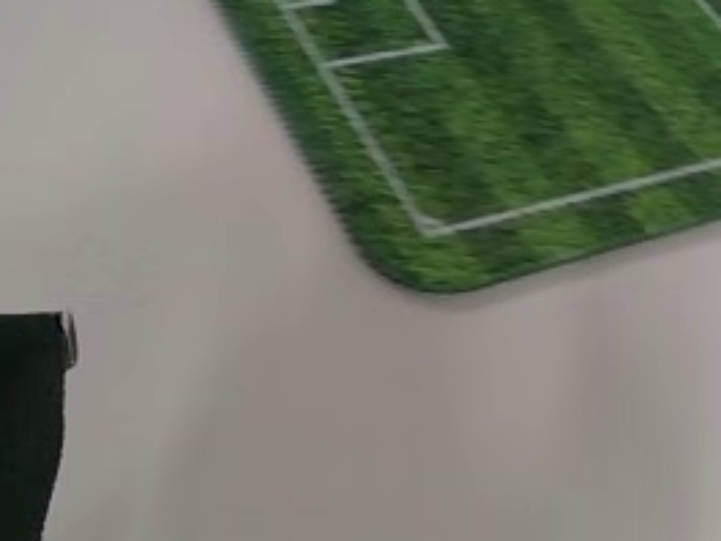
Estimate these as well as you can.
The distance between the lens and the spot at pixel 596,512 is 17.0 centimeters.
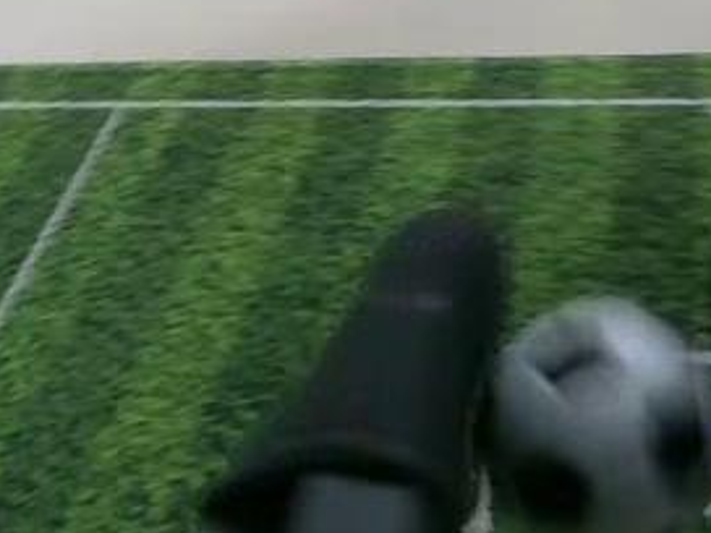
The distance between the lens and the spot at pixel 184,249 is 18.6 centimeters.
